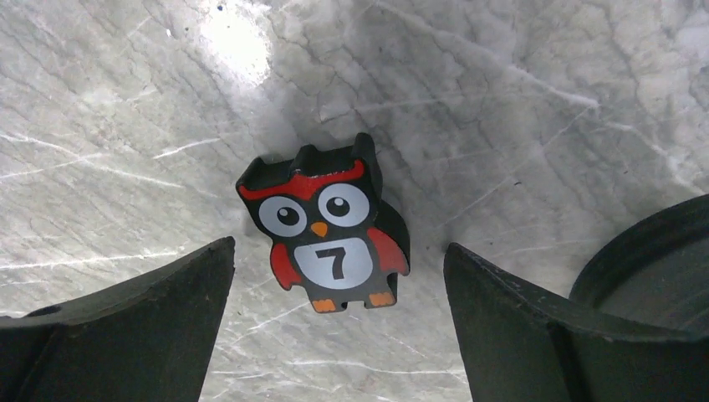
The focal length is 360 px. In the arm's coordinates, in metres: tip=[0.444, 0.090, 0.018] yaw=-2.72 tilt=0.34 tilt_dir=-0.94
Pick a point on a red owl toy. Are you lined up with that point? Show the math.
Red owl toy: pixel (335, 229)
Where the gripper would land: (338, 245)
Error right in the image ≈ 0.001 m
Error up in the image ≈ 0.017 m
Image right, in the arm's axes = (cos(yaw), sin(yaw)) = (cos(-2.72), sin(-2.72)) = (-0.912, -0.409)
Image up, in the arm's axes = (-sin(yaw), cos(yaw)) = (0.409, -0.912)
Move = error right × image right + error up × image up = 0.001 × (-0.912, -0.409) + 0.017 × (0.409, -0.912) = (0.006, -0.016) m
Goal = tip + move = (0.444, 0.090) + (0.006, -0.016) = (0.450, 0.074) m
Length of the move = √(0.006² + (-0.016)²) = 0.017 m
Lined up (within 0.02 m)? 0.017 < 0.02, so yes
